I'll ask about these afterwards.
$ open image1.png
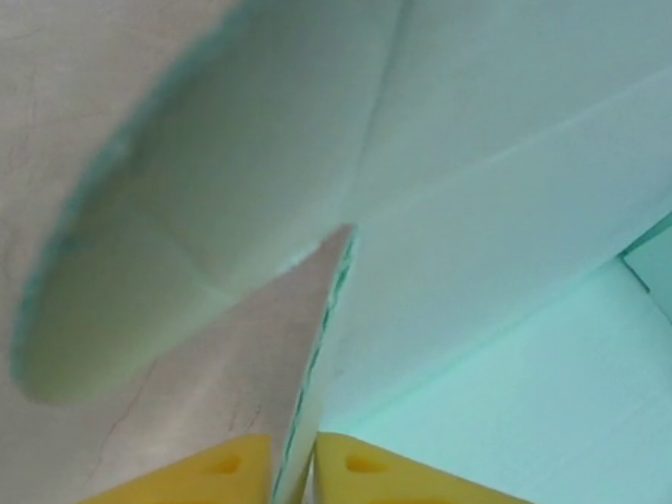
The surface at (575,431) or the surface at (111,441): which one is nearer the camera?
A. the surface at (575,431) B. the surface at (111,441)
B.
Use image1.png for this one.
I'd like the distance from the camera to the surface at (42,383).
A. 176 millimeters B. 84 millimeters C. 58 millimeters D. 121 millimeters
A.
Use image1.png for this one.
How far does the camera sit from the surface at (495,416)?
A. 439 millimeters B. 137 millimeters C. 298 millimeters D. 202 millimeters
D.
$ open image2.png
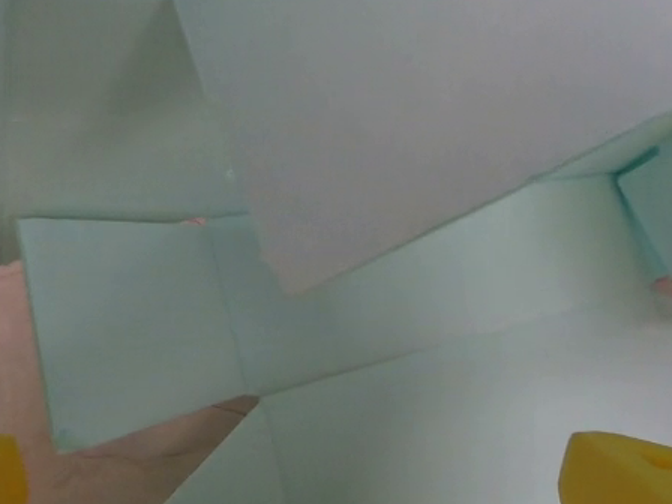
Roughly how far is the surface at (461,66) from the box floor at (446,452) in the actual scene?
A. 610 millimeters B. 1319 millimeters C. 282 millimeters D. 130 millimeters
D.
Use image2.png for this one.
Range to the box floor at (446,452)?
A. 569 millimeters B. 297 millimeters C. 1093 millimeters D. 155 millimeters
D.
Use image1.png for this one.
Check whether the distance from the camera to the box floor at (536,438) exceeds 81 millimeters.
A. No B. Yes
B.
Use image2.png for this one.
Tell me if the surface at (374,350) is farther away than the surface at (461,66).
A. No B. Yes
B.
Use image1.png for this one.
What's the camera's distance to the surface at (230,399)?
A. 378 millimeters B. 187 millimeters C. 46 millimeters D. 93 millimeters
B.
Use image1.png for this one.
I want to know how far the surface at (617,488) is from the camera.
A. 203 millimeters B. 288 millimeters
A.
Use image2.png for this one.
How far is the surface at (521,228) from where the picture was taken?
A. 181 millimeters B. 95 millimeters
A.
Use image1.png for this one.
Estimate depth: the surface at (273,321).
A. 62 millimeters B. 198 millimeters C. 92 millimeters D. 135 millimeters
B.
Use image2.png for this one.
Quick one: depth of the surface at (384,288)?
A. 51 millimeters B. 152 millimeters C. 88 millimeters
B.
